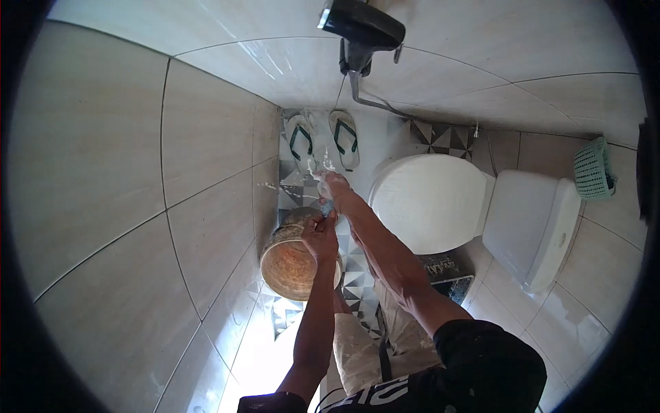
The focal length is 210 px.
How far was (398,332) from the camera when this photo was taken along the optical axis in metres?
0.44

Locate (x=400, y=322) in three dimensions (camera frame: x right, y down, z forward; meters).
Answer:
(0.197, 0.418, 0.461)

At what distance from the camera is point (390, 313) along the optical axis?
51.7 centimetres

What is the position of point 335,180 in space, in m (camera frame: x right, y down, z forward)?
(0.011, 0.015, 0.476)

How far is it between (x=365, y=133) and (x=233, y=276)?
80.4cm

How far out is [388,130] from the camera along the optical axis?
97.4 centimetres

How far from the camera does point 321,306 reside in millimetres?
373

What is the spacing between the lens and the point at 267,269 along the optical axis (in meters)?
0.78

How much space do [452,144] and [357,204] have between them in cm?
80.8

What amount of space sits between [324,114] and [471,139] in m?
0.83

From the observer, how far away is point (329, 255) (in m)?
0.42

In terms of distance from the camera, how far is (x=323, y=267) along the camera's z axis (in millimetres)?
413

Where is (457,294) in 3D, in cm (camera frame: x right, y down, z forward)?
(73.0, 69.5, 90.0)

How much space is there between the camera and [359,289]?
1.15 meters

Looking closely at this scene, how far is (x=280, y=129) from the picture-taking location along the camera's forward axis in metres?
0.96

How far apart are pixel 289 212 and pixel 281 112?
490mm

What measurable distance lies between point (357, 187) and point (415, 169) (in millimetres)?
481

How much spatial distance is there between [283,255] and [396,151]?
2.466ft
